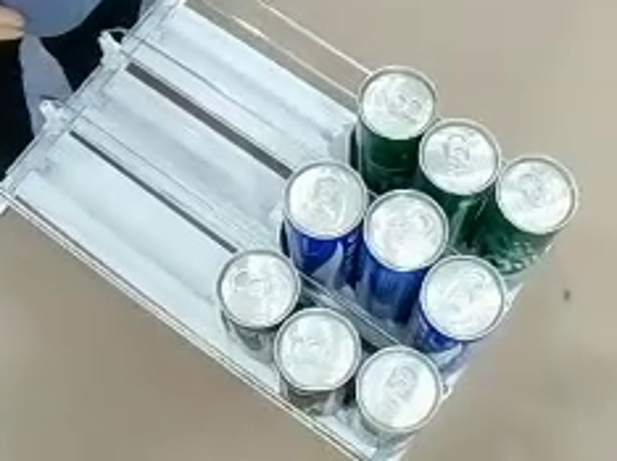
Question: is the blue can at (323, 193) thinner than 20 millimeters across
Reply YES or NO.
Answer: NO

